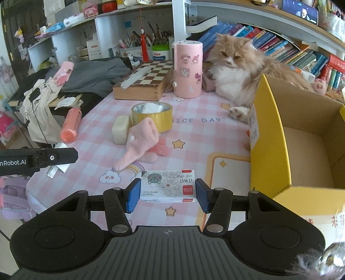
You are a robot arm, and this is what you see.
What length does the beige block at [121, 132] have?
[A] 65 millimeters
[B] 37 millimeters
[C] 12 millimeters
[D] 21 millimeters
A
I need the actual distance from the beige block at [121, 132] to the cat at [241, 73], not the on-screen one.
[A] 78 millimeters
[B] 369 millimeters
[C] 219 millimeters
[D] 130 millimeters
B
